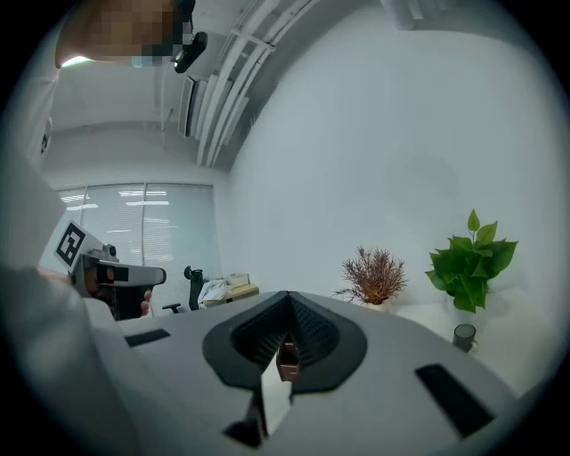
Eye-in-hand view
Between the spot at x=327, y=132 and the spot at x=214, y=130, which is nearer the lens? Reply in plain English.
It looks like the spot at x=327, y=132 is nearer.
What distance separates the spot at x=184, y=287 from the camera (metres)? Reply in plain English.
The spot at x=184, y=287 sits about 1.47 meters away.
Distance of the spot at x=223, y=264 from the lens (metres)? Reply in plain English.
Maybe 1.86 meters.
